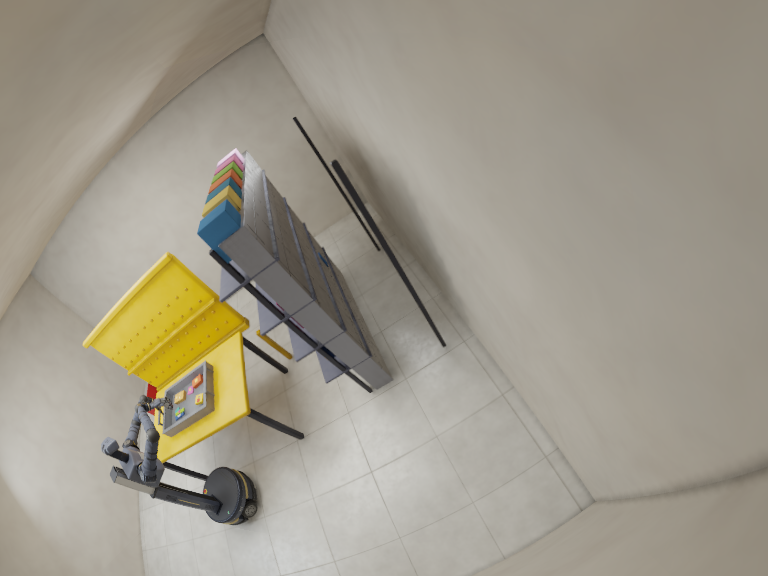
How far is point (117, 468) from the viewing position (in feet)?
4.840

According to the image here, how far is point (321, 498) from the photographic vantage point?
6.947ft

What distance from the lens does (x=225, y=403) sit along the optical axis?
2.144 metres

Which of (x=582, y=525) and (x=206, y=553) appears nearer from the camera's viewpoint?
(x=582, y=525)

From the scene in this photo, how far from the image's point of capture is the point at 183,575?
192.4 cm

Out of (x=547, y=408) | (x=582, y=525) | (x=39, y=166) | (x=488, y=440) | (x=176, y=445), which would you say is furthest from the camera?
(x=176, y=445)

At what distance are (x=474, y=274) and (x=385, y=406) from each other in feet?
4.818

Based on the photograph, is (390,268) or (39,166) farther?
(390,268)

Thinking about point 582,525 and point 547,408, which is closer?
point 582,525

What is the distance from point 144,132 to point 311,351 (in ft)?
10.363

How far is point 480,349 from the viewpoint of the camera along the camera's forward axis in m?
2.382

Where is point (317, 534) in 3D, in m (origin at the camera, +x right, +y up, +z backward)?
(-0.501, -1.859, -1.928)

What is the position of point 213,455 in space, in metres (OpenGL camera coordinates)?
(-1.789, -1.757, -2.777)

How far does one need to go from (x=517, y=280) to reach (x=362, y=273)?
8.634 feet

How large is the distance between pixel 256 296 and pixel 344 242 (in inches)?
97.30

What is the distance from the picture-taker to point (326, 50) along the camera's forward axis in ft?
3.819

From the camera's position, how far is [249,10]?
1.238 m

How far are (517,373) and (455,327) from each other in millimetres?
899

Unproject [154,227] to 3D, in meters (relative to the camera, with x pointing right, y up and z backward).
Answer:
(-2.899, 0.764, -3.355)

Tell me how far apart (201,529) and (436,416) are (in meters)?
2.641

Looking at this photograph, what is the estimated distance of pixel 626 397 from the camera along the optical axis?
0.600 meters

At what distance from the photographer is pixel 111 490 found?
2.453 meters

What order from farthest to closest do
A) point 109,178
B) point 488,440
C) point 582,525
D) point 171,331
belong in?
point 109,178 > point 171,331 > point 488,440 > point 582,525
